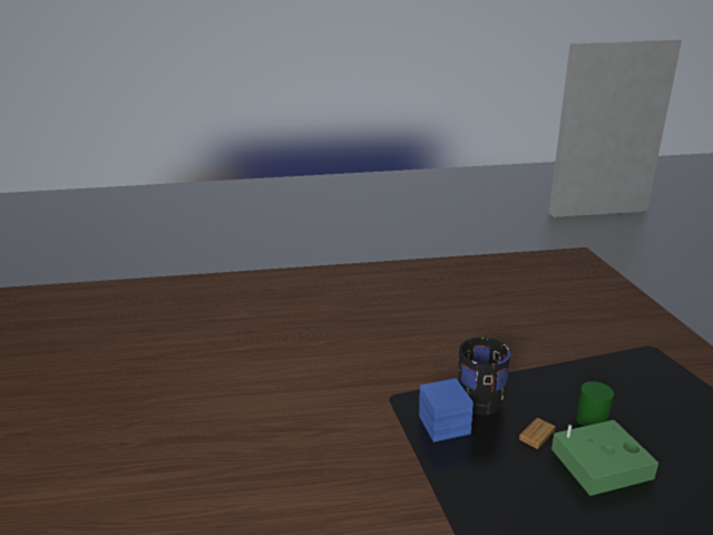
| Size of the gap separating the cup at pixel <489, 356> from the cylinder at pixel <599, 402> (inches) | 4 |
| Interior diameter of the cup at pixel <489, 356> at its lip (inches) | 3 |
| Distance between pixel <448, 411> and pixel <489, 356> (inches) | 6 |
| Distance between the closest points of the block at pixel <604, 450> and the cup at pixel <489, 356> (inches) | 4 |
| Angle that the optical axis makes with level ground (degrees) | 25 |
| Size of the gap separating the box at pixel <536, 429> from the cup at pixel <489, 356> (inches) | 2 |
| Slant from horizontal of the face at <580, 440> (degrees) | 0 |
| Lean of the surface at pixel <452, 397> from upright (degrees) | 90 |
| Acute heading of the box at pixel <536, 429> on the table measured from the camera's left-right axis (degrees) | 45 |
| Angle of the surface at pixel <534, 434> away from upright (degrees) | 89 |
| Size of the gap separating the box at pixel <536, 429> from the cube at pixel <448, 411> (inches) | 3 |
